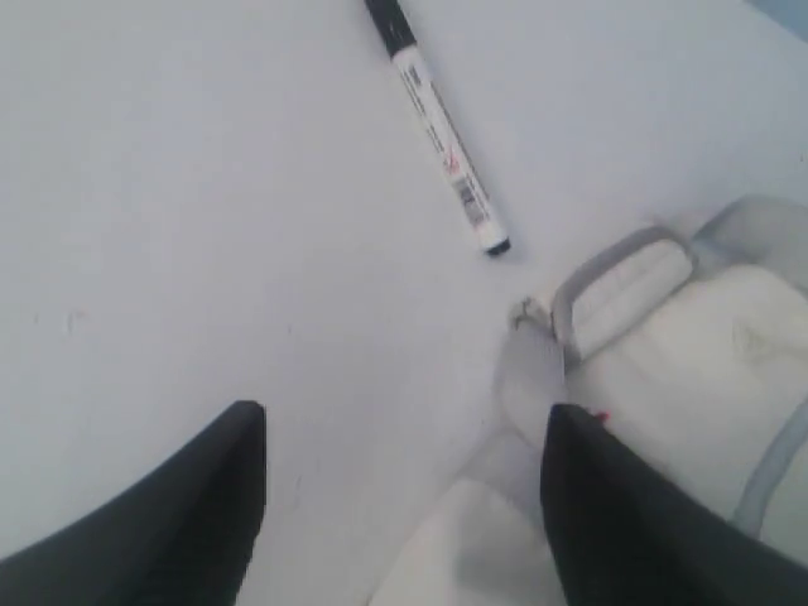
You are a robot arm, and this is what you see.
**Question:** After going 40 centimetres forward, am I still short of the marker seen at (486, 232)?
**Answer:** No.

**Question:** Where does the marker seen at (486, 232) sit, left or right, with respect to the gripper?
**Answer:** right

